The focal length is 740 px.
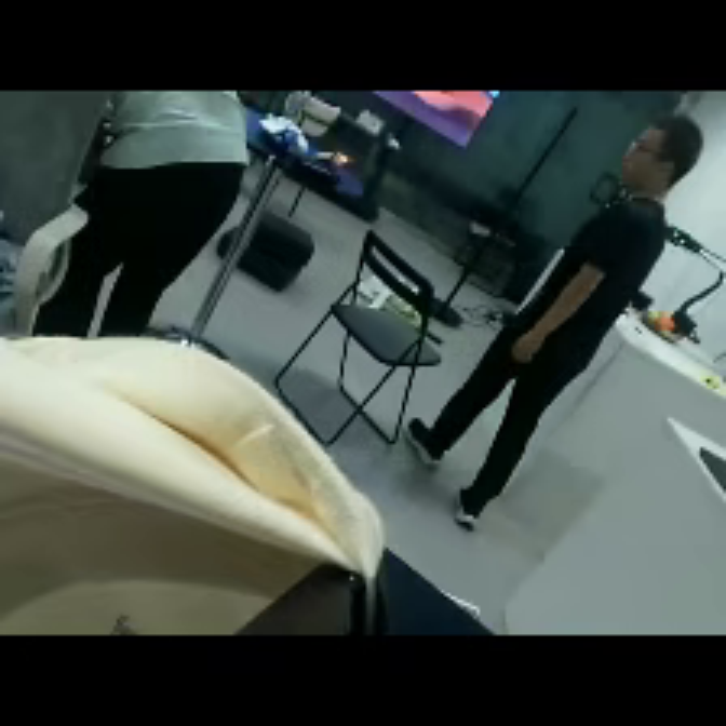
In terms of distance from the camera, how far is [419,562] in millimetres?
2139

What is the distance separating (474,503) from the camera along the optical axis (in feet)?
7.97

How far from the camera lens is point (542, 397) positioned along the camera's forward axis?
7.341 feet

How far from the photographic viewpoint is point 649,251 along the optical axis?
2.04 meters

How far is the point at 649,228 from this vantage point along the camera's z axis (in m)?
2.02
